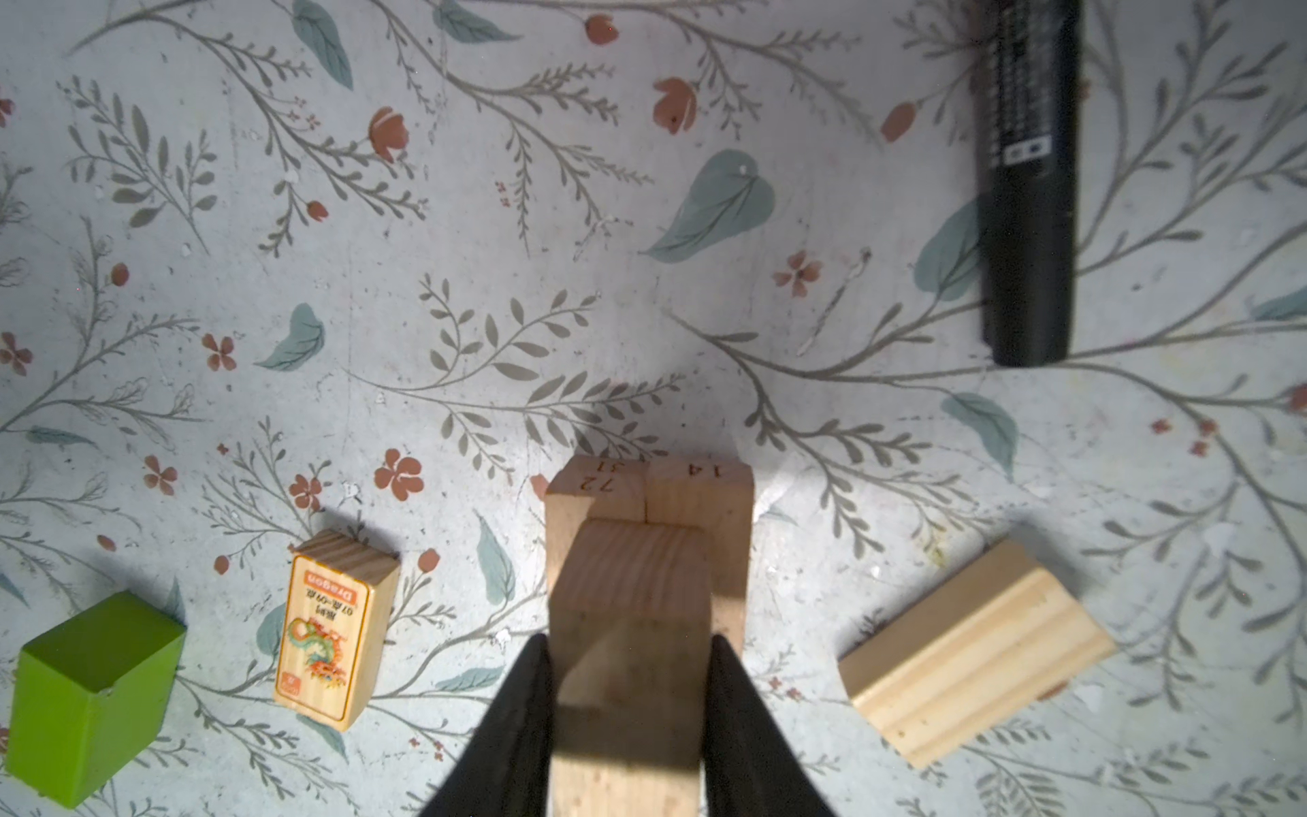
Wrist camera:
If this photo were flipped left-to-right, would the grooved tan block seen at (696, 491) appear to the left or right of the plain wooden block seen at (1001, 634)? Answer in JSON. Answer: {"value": "right"}
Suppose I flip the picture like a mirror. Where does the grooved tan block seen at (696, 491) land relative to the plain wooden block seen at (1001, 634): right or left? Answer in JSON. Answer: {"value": "right"}
